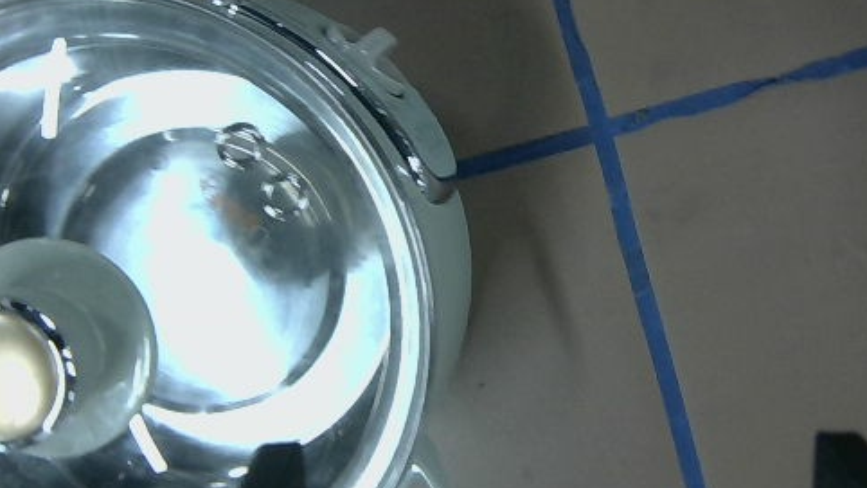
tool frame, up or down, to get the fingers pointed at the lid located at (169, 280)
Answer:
down
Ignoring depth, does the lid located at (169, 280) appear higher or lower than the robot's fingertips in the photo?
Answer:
higher
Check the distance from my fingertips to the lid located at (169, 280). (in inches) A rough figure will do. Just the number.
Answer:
11
